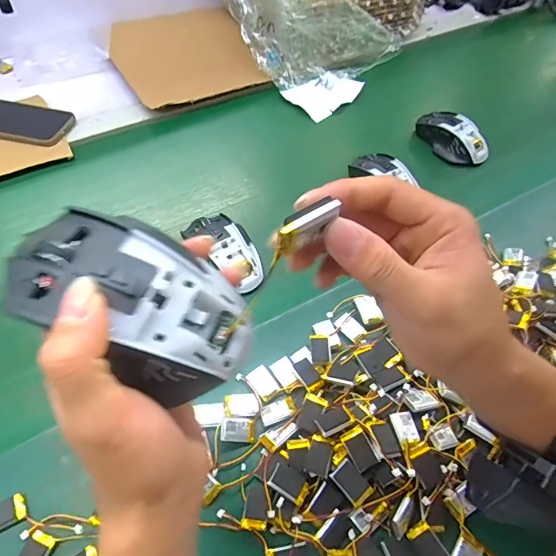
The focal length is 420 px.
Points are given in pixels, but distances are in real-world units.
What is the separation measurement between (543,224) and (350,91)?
1.238 ft

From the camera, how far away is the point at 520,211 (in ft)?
1.78

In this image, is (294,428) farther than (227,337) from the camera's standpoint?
Yes

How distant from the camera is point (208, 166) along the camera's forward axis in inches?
26.80

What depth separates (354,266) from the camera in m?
0.20

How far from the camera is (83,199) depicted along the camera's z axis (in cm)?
58.7

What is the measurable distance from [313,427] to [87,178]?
1.550 ft

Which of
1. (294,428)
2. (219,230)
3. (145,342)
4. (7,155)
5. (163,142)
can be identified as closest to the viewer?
(145,342)

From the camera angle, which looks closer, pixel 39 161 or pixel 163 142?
pixel 39 161

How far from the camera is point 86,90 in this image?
2.361 feet

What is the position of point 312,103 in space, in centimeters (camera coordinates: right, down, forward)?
(5.9, -29.6, 71.7)

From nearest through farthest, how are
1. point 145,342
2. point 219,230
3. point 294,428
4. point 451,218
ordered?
point 145,342, point 451,218, point 294,428, point 219,230

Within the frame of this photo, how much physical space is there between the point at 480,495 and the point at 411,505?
0.361 ft

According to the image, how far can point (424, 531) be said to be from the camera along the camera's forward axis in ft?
1.10

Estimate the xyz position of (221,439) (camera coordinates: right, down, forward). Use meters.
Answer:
(-0.049, 0.139, 0.365)

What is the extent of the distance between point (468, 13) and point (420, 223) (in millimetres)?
1105

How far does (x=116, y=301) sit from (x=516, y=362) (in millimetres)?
201

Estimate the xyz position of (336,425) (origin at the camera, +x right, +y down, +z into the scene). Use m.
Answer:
(0.050, 0.124, 0.356)

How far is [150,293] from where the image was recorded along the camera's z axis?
183mm

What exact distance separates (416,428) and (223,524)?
7.07 inches

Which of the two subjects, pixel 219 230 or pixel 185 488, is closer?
pixel 185 488

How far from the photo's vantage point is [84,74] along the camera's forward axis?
2.429 feet

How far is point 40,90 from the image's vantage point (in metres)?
0.71
